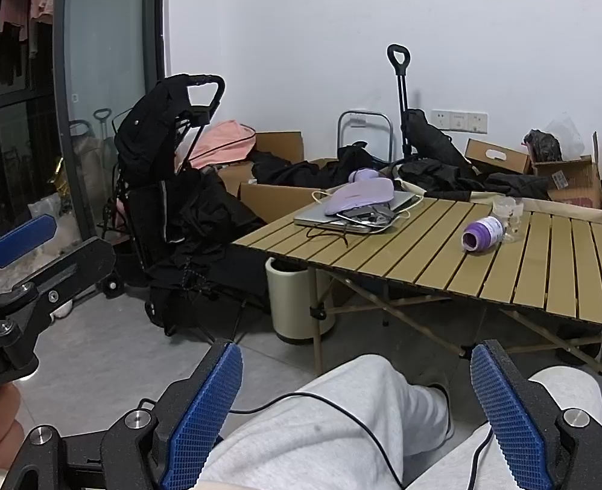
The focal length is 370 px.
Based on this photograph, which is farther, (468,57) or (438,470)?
(468,57)

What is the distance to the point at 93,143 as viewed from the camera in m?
1.71

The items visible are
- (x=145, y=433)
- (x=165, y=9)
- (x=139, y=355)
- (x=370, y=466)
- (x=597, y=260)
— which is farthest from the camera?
(x=165, y=9)

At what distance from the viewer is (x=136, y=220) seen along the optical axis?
1255 millimetres

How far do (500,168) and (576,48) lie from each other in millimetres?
674

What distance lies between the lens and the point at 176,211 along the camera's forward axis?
1324mm

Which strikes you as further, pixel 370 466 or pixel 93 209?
pixel 93 209

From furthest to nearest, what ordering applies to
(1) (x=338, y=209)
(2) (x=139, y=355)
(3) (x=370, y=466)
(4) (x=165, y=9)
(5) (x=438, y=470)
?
(4) (x=165, y=9)
(2) (x=139, y=355)
(1) (x=338, y=209)
(3) (x=370, y=466)
(5) (x=438, y=470)

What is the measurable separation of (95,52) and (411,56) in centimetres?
159.5

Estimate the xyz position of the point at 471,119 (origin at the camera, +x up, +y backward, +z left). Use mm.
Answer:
(543, -1406, -713)

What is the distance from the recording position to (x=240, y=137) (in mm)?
1893

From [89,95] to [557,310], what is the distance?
2.09 meters

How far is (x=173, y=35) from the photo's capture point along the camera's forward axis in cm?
178.0

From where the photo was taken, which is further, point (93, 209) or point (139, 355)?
point (93, 209)

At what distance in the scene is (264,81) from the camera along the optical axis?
196.5 centimetres

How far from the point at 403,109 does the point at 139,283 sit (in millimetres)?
1375

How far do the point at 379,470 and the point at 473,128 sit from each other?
1.45 meters

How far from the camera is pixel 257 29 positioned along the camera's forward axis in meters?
1.86

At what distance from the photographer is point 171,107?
1.07m

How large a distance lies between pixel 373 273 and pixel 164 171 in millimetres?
956

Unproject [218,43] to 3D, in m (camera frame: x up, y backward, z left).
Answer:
(1.226, -2.022, 0.546)

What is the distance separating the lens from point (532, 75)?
117.1 cm

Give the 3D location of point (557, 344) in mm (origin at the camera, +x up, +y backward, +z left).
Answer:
(-186, -549, -464)
